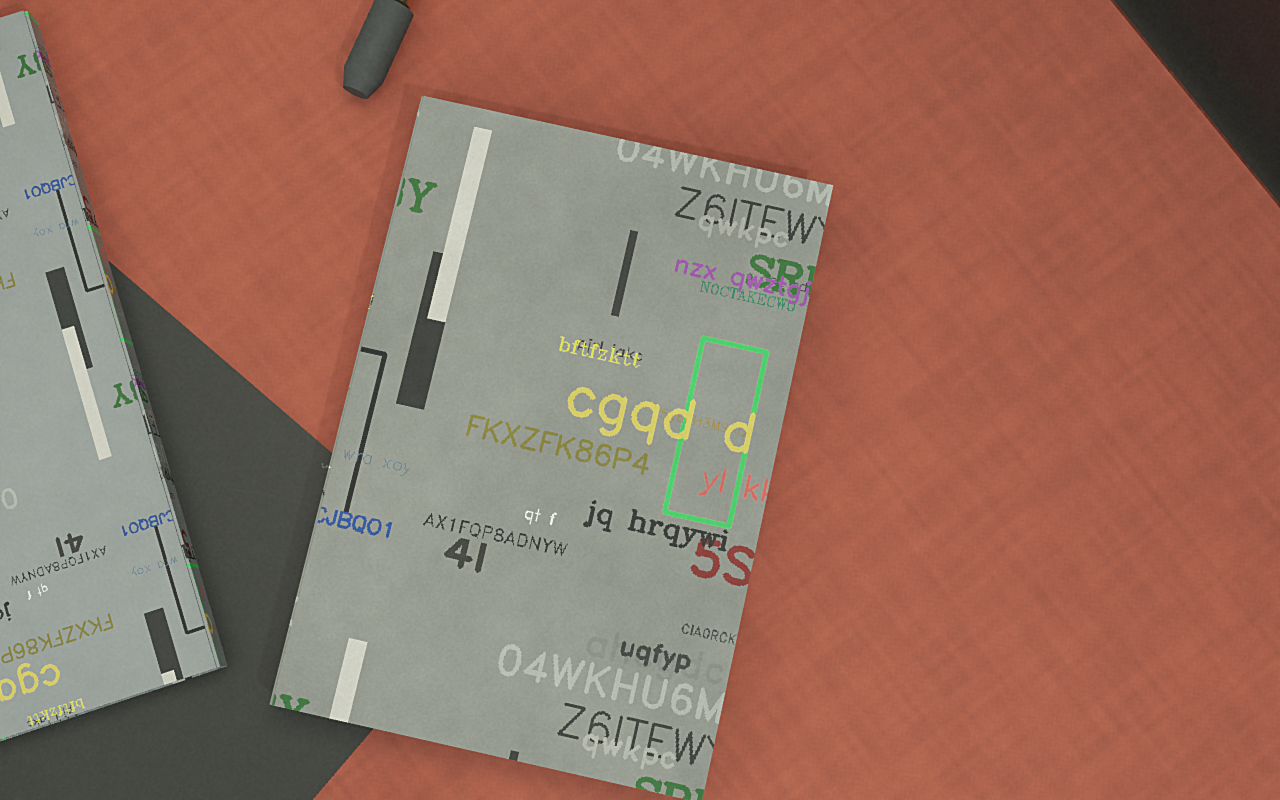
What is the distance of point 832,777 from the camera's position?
1.884 feet

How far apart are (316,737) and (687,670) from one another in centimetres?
12.8

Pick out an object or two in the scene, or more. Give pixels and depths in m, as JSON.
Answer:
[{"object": "book", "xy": [556, 449], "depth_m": 0.571}]

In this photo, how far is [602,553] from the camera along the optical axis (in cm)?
56.6

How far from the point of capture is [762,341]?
0.577m

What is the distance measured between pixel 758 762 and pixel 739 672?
0.101ft

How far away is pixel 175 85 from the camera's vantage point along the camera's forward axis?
607mm

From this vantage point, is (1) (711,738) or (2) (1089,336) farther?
(2) (1089,336)

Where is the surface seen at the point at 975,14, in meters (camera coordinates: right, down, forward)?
(0.121, -0.139, 0.613)

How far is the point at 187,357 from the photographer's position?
59.2cm

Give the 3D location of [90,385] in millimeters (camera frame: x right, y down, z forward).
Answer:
(-187, -5, 579)

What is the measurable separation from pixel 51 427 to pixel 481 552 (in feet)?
0.503

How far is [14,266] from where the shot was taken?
23.00 inches

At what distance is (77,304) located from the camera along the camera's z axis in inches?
22.93

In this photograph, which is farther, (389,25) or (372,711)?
(389,25)

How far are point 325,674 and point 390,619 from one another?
2.8 centimetres

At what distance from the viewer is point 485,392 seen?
1.881ft
